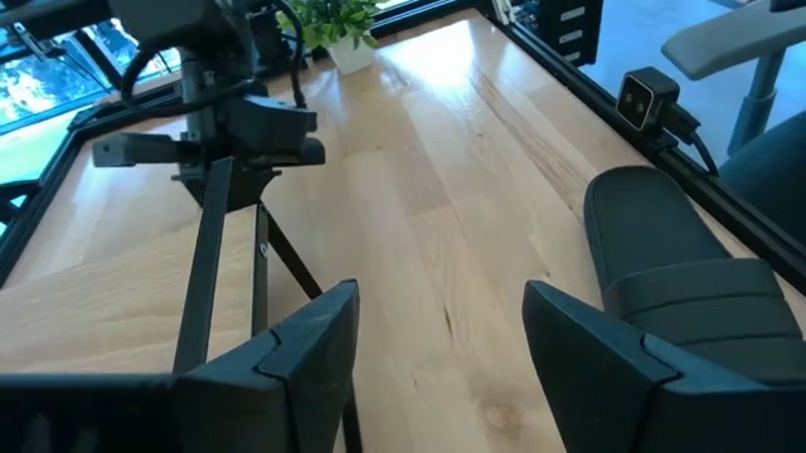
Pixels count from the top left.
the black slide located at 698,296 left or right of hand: right
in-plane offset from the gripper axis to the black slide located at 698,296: 155 mm to the right, 59 mm down
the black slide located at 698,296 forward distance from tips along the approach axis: 106 mm
